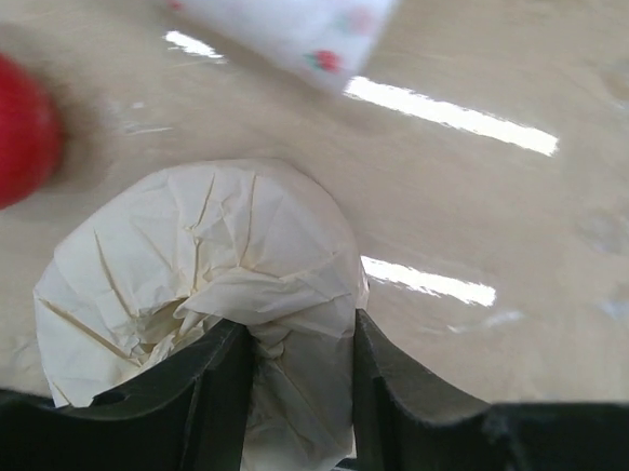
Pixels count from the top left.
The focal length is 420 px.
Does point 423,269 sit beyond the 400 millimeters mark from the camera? No
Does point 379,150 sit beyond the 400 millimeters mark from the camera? No
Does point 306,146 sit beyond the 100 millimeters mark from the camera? Yes
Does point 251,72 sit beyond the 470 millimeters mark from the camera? No
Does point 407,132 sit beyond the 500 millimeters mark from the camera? No
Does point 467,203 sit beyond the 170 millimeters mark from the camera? Yes
